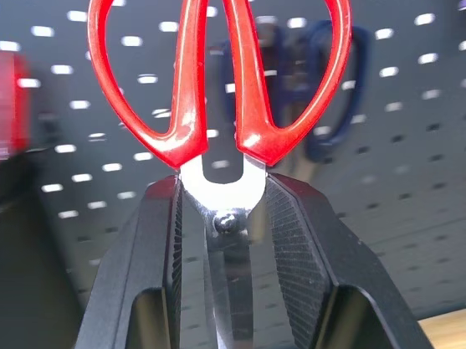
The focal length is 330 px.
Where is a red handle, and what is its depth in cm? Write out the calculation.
Location: (260, 140)
Endpoints: (92, 59), (346, 59)
Size in the image = 346 - 92 = 254 px
True size ≈ 7.5 cm
Distance = focal length × true size / size in the image = 330 × 7.5 / 254 = 9.7 cm
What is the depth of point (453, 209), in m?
0.229
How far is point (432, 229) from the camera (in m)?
0.235
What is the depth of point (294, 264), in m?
0.074
